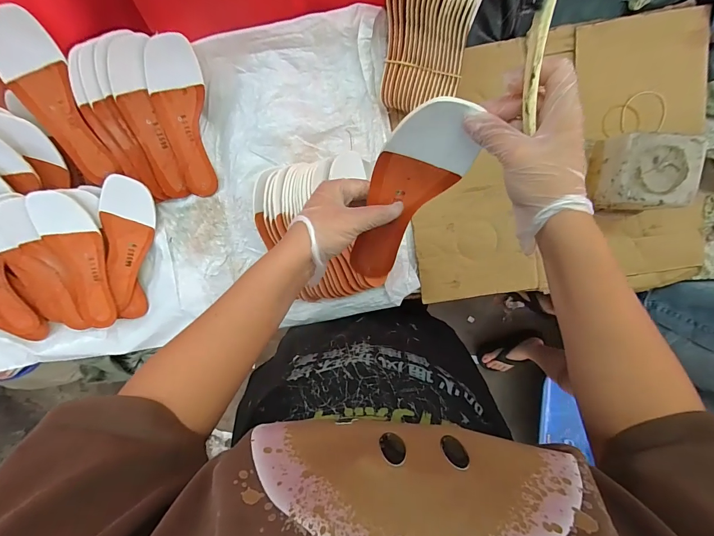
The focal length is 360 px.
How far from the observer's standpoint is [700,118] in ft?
2.00

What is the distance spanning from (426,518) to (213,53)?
26.10 inches

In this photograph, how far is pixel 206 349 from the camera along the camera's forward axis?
0.32 meters

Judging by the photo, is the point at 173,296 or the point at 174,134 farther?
the point at 173,296

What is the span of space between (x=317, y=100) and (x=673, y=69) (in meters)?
0.60

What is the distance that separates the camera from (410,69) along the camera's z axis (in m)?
0.59

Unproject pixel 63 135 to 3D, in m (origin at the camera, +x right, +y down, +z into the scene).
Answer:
(-0.450, -0.204, 0.565)

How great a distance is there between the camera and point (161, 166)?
0.62m

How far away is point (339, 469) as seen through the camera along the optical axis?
0.20 m

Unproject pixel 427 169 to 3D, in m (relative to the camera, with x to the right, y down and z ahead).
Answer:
(0.072, -0.099, 0.364)

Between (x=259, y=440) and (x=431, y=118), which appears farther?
(x=431, y=118)

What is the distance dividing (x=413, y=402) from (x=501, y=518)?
0.15m

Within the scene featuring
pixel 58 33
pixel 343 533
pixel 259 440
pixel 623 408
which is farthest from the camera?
pixel 58 33

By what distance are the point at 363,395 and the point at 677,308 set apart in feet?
2.24

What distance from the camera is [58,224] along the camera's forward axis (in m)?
0.61

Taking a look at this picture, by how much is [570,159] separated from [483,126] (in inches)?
2.82

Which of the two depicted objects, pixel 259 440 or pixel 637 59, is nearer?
pixel 259 440

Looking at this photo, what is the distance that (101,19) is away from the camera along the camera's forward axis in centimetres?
55.0

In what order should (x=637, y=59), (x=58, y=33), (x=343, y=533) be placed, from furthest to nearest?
1. (x=637, y=59)
2. (x=58, y=33)
3. (x=343, y=533)

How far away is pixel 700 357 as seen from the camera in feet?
1.88

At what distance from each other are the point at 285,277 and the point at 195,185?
409 millimetres

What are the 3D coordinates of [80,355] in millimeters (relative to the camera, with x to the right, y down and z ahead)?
(-546, 174, 714)

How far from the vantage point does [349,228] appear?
351 millimetres
